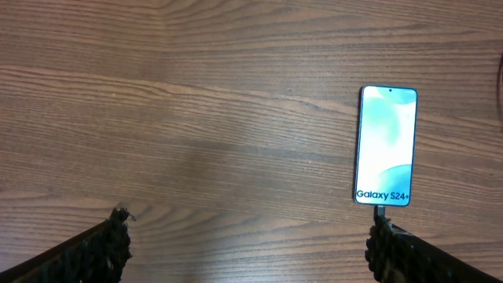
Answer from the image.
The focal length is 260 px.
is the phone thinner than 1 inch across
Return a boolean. false
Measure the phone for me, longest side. about 6.2 inches
